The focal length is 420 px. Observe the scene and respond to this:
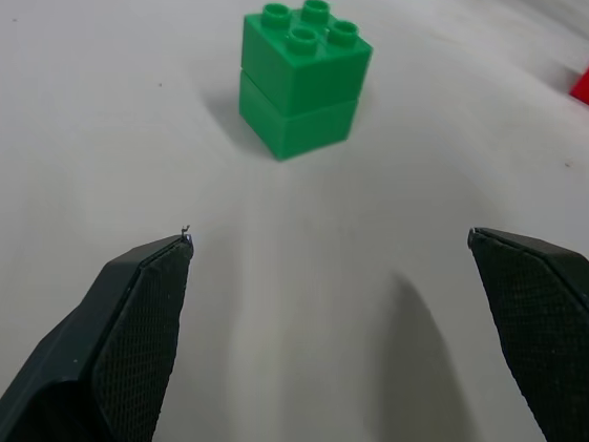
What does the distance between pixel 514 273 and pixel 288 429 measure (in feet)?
0.197

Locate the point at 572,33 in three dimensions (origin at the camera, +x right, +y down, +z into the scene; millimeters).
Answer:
(183, -124, 269)

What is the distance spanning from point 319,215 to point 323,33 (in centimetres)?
6.2

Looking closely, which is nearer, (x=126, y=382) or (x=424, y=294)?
(x=126, y=382)

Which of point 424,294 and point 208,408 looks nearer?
point 208,408

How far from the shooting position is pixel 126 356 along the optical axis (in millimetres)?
64

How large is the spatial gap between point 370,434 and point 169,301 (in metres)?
0.055

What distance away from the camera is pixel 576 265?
2.84 inches

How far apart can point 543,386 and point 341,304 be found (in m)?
0.055

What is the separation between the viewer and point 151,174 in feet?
0.467

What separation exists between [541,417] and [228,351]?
0.224 feet

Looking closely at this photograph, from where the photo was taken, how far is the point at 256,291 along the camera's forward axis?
0.116 meters

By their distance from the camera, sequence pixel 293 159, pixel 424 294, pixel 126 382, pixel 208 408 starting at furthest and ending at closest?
pixel 293 159
pixel 424 294
pixel 208 408
pixel 126 382

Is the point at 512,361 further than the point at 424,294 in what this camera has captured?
No

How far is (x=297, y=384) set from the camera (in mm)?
101

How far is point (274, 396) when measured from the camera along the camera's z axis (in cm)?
9.8

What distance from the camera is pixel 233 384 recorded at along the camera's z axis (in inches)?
3.87

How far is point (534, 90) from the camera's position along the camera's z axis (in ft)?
0.704

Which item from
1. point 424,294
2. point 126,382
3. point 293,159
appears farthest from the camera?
point 293,159

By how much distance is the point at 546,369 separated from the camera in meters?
0.071

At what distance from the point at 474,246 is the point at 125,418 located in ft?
0.271

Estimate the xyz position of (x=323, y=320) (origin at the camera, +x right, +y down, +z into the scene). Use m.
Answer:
(0.008, 0.027, 0.113)

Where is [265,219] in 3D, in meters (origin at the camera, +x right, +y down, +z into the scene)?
(-0.009, 0.000, 0.135)
